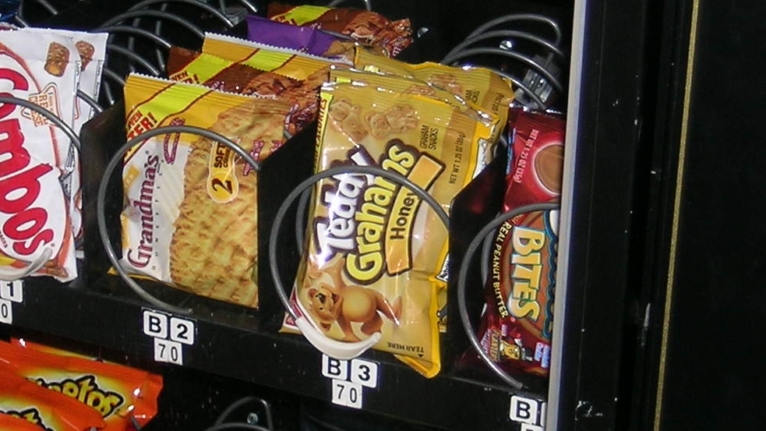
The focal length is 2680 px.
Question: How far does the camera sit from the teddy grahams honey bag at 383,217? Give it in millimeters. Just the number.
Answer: 1498

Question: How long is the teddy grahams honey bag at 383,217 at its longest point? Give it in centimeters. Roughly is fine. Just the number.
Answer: 16

